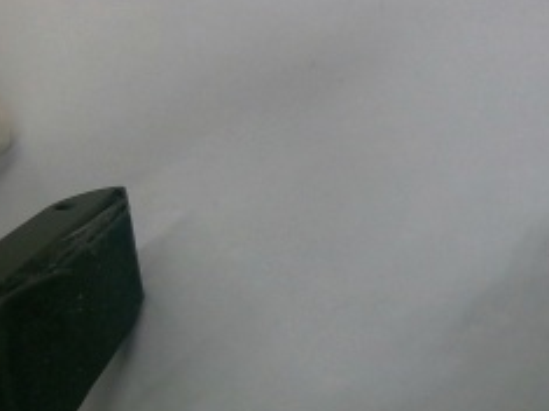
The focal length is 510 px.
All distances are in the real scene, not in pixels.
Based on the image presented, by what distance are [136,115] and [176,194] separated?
0.074 ft

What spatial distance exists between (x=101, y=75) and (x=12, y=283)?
0.074m

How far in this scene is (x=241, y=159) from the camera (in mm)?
112

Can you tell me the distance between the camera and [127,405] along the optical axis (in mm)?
93

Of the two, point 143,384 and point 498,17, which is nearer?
point 143,384

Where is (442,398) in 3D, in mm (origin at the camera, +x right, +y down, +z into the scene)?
(30, 35, 87)

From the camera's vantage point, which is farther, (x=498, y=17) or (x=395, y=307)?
(x=498, y=17)

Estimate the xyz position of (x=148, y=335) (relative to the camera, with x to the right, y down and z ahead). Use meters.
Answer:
(-0.023, 0.024, 0.098)

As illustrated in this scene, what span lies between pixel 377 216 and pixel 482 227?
22 mm

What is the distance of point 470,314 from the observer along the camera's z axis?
9.3cm

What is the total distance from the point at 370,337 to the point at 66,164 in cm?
7.4

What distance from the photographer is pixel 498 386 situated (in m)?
0.087

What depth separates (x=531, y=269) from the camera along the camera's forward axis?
0.312ft

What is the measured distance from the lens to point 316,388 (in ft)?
0.296

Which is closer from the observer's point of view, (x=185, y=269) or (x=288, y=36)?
(x=185, y=269)

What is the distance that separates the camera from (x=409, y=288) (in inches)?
3.79

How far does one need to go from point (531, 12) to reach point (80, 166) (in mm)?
114

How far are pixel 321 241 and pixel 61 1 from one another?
0.299 ft

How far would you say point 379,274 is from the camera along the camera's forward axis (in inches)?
3.86

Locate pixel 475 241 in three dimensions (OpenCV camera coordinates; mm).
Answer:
(41, 7, 99)

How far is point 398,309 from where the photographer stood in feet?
0.311
